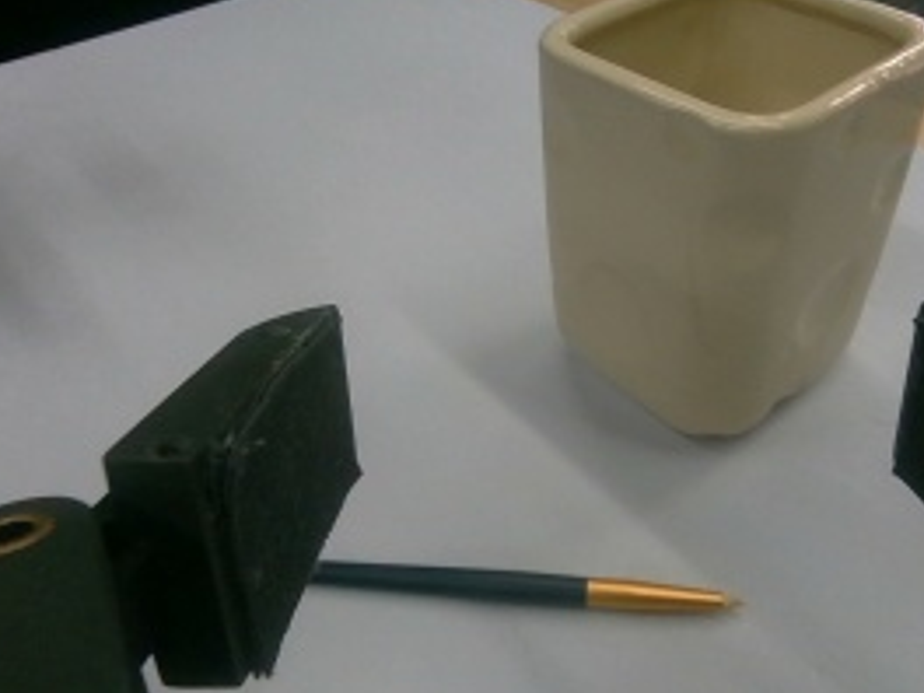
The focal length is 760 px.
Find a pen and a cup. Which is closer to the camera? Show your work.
Pen: pixel (523, 586), depth ~ 19.8 cm
Cup: pixel (726, 194), depth ~ 16.8 cm
Compare the depths: 16.8 < 19.8
Closer to the camera: cup
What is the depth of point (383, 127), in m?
0.382
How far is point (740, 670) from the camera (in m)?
0.185
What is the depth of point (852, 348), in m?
0.265
